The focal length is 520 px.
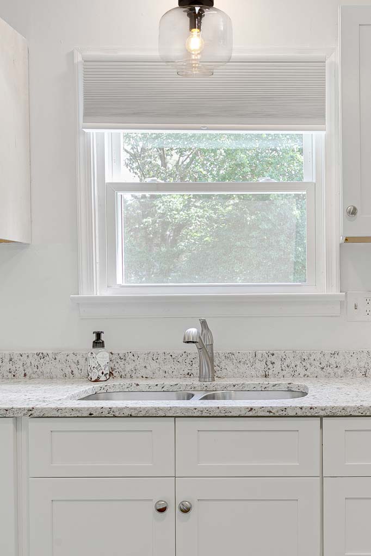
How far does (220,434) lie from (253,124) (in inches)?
49.1

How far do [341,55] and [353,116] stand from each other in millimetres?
228

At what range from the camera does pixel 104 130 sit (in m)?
2.14

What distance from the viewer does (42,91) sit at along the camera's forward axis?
219 cm

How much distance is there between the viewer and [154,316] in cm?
218

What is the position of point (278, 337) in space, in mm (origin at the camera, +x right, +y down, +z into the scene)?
(393, 252, 2184)

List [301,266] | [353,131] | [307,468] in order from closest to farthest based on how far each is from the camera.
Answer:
[307,468] → [353,131] → [301,266]

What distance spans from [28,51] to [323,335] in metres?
1.73

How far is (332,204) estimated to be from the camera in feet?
7.21

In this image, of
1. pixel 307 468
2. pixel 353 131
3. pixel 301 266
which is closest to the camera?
pixel 307 468

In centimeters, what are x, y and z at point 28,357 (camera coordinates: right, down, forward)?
(-66, 33, 216)

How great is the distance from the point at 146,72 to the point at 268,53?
0.52 meters

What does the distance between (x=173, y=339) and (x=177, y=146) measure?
33.1 inches

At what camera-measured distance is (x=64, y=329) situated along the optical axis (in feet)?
7.23

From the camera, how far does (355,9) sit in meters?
1.91

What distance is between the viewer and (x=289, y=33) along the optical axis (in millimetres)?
2176

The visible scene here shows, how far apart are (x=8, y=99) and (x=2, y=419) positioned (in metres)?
1.19

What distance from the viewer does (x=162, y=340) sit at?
219cm

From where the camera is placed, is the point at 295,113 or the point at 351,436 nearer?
the point at 351,436

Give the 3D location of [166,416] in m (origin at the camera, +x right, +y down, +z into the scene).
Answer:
(-0.06, 0.44, 1.63)

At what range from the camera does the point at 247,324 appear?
2.19 m

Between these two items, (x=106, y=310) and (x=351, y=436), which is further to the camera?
(x=106, y=310)

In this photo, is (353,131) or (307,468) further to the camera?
(353,131)
